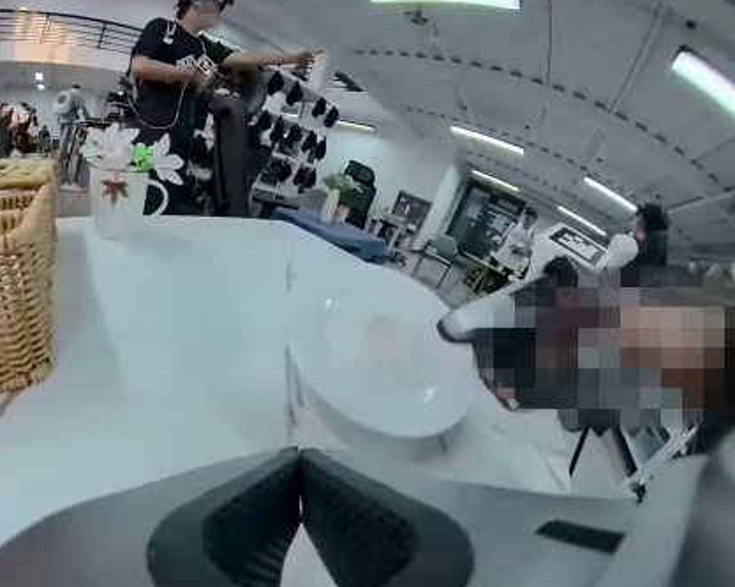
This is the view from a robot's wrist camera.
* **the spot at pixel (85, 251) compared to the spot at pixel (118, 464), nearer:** spot at pixel (118, 464)
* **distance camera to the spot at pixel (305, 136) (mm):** 2940
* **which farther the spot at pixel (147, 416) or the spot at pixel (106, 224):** spot at pixel (106, 224)
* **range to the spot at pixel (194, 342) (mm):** 174
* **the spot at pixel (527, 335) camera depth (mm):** 197
